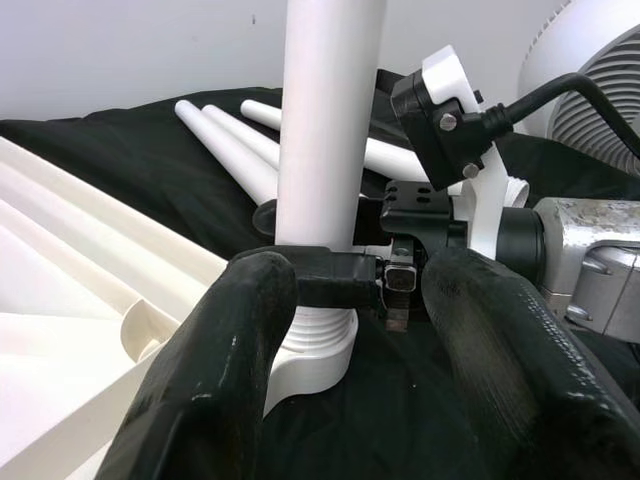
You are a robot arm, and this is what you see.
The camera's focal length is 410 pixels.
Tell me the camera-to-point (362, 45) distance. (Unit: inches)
5.9

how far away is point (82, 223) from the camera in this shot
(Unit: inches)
10.9

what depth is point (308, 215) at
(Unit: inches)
6.8

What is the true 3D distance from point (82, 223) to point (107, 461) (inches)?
10.4

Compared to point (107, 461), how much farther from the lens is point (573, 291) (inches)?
4.0

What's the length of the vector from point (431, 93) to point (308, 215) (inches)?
2.7

